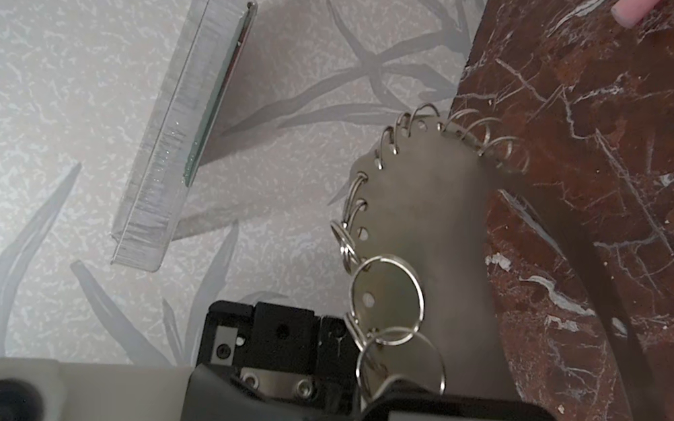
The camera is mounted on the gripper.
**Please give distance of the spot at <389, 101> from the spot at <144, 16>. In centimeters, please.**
approximately 38.1 cm

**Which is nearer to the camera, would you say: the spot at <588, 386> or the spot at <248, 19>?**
the spot at <588, 386>

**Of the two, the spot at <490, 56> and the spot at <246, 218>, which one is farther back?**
the spot at <246, 218>

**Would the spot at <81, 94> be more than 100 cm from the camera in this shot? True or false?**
false

